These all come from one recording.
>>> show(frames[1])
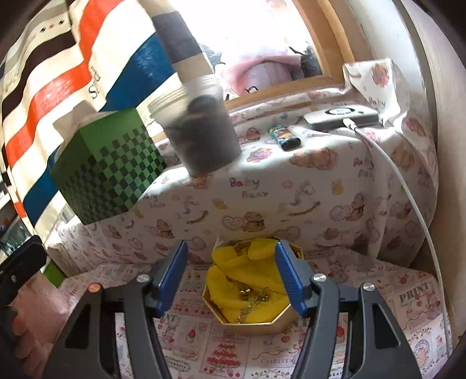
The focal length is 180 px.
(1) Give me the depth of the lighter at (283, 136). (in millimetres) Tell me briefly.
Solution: Roughly 185 millimeters from the viewpoint.
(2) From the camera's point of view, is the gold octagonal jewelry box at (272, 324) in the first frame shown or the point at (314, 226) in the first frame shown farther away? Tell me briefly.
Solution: That's the point at (314, 226) in the first frame shown.
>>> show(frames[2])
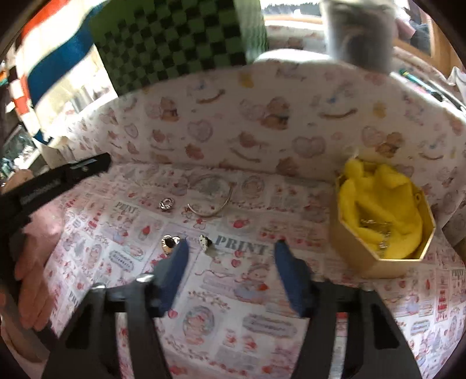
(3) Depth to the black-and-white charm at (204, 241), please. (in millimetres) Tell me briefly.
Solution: 173 millimeters or so.
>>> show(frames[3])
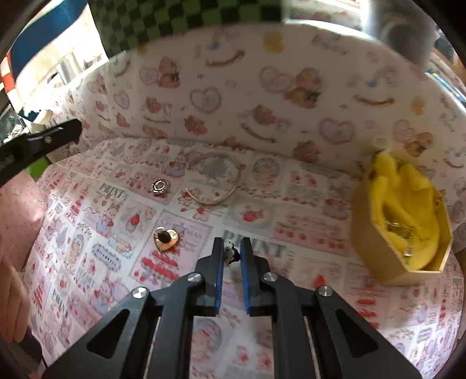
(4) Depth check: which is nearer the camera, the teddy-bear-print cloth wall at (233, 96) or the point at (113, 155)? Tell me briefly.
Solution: I'd say the teddy-bear-print cloth wall at (233, 96).
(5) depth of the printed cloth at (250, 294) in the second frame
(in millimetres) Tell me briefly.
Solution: It's about 136 millimeters away.
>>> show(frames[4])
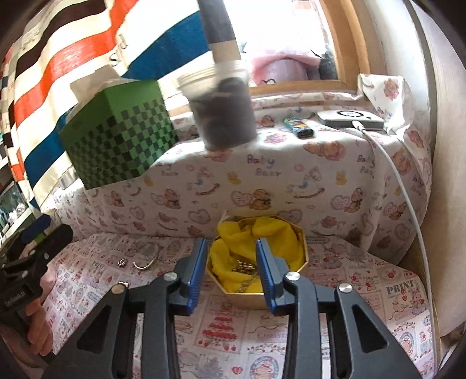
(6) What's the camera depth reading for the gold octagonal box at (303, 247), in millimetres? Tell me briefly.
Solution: Roughly 187 millimeters.
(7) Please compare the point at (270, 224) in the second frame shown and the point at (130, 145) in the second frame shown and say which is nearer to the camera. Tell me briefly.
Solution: The point at (270, 224) in the second frame shown, it seems.
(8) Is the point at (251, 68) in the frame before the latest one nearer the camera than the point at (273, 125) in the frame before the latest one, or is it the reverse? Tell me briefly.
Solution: The nearer one is the point at (251, 68) in the frame before the latest one.
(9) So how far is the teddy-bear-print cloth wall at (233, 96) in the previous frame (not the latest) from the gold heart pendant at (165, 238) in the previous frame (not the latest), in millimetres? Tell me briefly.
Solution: They're about 143 millimeters apart.
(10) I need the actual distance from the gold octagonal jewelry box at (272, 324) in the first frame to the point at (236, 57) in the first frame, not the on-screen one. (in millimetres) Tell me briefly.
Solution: Somewhere around 408 millimeters.
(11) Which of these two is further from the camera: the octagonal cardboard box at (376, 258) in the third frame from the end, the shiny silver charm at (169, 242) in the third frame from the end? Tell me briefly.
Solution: That would be the shiny silver charm.
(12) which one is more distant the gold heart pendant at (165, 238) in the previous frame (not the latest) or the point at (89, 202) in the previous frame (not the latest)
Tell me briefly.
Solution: The point at (89, 202) in the previous frame (not the latest) is further away.
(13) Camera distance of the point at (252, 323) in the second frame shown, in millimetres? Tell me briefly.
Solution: Somewhere near 118 millimeters.
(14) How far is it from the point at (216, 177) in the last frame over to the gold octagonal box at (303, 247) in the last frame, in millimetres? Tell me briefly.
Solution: The distance is about 136 millimeters.
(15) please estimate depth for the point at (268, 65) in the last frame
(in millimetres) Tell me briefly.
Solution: The depth is 282 millimeters.
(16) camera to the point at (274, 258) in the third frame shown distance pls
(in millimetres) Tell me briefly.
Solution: Approximately 130 millimeters.
